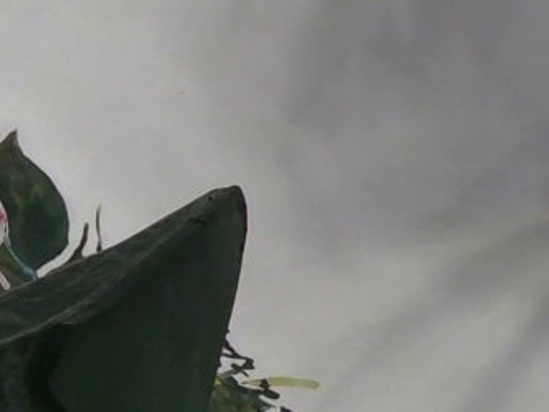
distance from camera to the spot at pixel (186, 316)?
12.4 centimeters from the camera.
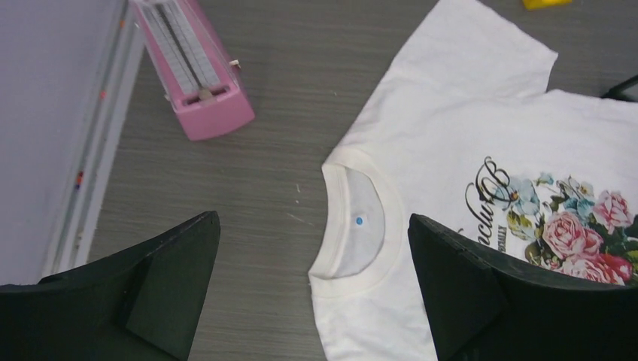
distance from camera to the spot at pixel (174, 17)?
27.9 centimeters from the camera.
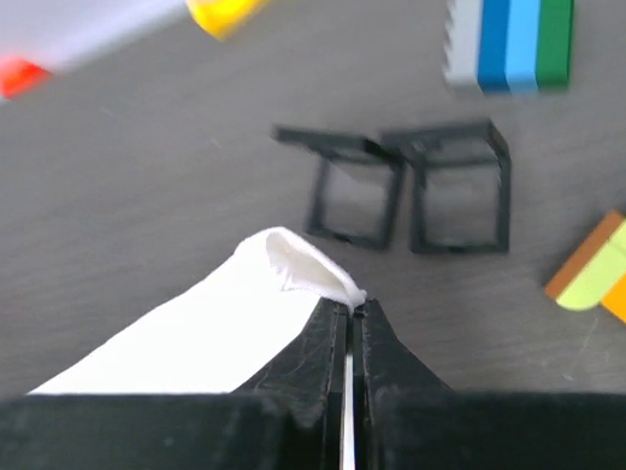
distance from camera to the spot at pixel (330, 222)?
41.7 centimeters from the camera.
